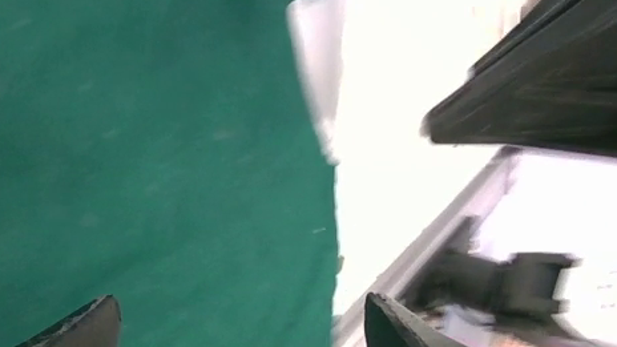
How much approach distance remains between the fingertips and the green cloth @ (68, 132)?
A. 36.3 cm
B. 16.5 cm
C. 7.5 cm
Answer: C.
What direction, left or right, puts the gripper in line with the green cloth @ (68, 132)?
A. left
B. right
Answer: A.
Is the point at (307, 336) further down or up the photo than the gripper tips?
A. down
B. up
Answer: A.
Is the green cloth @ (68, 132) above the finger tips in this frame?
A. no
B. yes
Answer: B.
